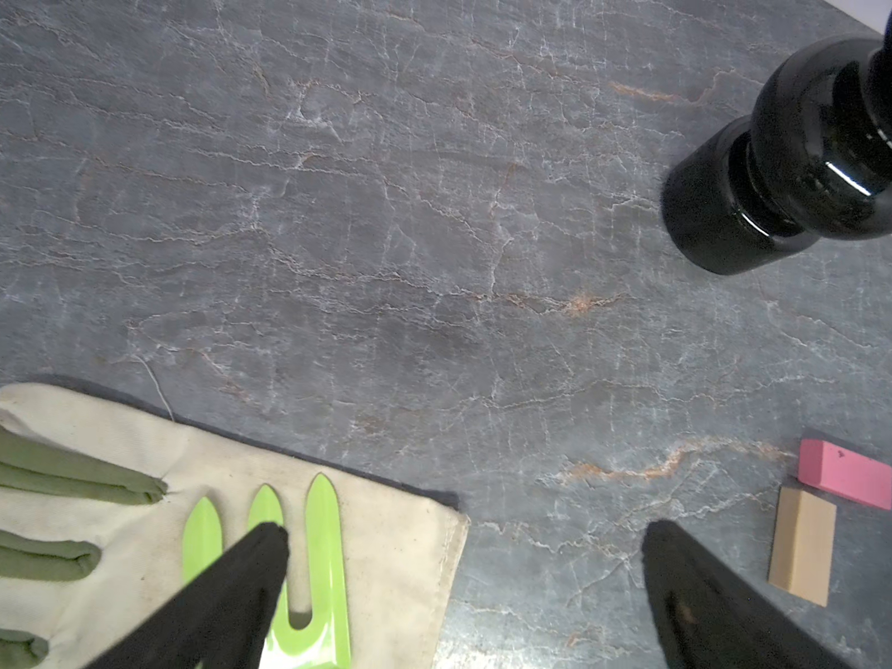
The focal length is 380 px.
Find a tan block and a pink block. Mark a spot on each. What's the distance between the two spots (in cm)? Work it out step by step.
Tan block: pixel (800, 570), depth ≈ 23.2 cm
Pink block: pixel (833, 468), depth ≈ 24.9 cm
Difference across the image ≈ 6.5 cm
Depth difference = 24.9 - 23.2 = 1.7 cm
Total distance = sqrt(difference across the image^2 + depth difference^2) = sqrt(6.5^2 + 1.7^2) = 6.7 cm
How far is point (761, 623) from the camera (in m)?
0.06
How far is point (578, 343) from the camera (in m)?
0.24
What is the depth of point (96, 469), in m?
0.17
